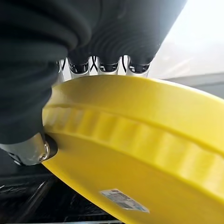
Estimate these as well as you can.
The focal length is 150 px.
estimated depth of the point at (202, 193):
0.064 m
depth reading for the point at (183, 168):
0.064 m
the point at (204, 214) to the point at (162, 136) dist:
0.067 m
